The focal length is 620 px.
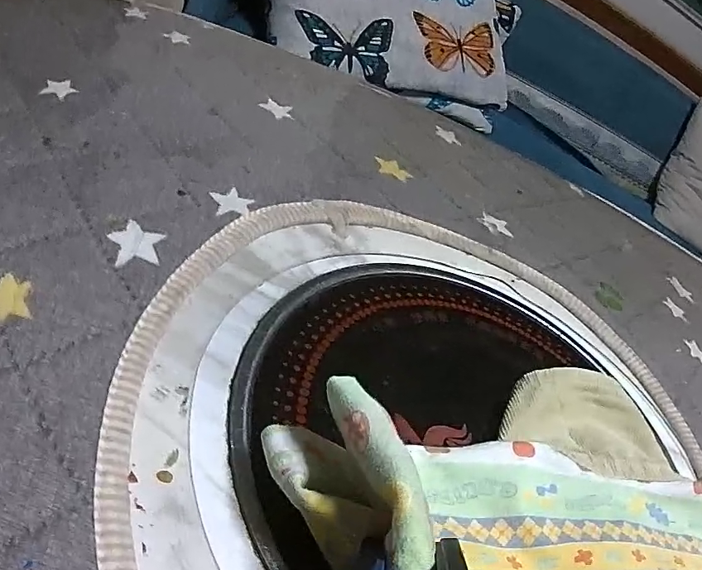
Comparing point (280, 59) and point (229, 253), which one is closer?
point (229, 253)

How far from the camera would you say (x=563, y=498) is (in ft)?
0.667

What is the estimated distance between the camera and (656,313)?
41.4 centimetres

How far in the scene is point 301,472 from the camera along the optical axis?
18.3 centimetres

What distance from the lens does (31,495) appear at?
15.3 centimetres

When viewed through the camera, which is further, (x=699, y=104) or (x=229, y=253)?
(x=699, y=104)

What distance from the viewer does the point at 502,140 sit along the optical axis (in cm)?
149.1

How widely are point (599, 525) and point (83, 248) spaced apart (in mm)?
226

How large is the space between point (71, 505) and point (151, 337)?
0.073m

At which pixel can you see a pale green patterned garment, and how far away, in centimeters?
(622,534), 20.1 centimeters

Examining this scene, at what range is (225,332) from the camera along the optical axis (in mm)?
233

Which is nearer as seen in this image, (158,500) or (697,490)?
(158,500)

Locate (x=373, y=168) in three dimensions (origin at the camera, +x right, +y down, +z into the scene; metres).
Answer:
(0.013, -0.072, 0.378)

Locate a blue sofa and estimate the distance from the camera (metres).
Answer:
(589, 71), 1.684 metres

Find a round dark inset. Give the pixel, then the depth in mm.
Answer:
[406,336], 278 mm

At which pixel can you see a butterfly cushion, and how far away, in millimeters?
(390,13), 1325 millimeters

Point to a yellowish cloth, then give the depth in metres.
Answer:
(580, 419), 0.262 metres

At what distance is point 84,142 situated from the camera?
0.283m

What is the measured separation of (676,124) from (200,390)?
6.431 ft

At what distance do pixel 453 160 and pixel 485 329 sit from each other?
174mm

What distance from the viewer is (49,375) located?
185 millimetres

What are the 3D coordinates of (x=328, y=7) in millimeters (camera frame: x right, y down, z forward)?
(-62, -625, 1281)
